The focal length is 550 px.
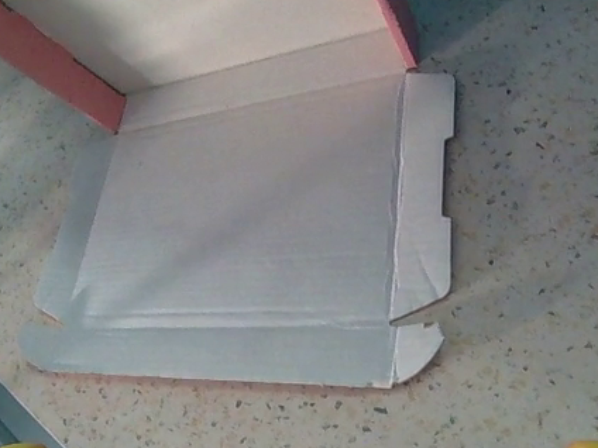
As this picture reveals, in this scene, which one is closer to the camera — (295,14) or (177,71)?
(295,14)

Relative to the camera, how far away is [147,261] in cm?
30.0

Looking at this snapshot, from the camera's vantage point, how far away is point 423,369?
209 millimetres

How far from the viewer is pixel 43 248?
34.5cm

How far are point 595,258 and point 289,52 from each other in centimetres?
19.9

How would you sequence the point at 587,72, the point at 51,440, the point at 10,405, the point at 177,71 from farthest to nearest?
1. the point at 177,71
2. the point at 10,405
3. the point at 51,440
4. the point at 587,72

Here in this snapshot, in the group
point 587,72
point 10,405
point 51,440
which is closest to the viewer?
point 587,72

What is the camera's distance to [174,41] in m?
0.314

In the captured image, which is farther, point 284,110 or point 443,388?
point 284,110

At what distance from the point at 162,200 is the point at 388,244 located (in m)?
0.140

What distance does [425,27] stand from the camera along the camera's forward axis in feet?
0.940

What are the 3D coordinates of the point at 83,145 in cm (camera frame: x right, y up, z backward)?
(-14.4, 5.2, -37.3)

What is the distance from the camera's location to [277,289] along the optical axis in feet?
0.836

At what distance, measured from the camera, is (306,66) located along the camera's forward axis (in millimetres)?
311

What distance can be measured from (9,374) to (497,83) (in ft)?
0.990

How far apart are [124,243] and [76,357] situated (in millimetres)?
68

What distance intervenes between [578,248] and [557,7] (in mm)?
119

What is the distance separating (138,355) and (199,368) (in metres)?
0.039

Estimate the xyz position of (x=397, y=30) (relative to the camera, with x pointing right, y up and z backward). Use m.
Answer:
(0.044, 0.086, -0.253)

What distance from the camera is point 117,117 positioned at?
36.4 centimetres

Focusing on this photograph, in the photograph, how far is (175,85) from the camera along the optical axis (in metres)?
0.357

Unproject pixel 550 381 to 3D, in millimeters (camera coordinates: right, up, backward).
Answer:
(88, -55, -188)

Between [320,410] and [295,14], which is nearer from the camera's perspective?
[320,410]
